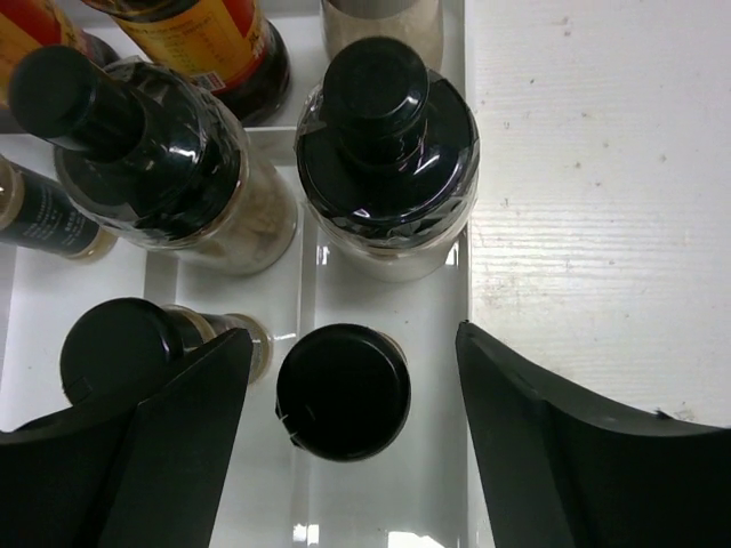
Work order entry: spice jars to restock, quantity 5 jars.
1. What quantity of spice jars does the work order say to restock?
The work order says to restock 5 jars.
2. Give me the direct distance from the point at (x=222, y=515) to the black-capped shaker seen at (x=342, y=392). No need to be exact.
6 in
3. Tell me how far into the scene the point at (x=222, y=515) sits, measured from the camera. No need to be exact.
9 in
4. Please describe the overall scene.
A gripper reaches over a pale divided tray holding several bottles and jars, many of them with black caps. Bottles with orange and red labels stand near the top left, and a worn whitish surface with fine lines and small specks lies to the right.
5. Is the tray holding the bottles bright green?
No, the tray is white.
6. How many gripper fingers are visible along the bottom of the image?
There are two gripper fingers visible.
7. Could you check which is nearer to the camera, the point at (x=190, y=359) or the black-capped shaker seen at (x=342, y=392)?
the point at (x=190, y=359)
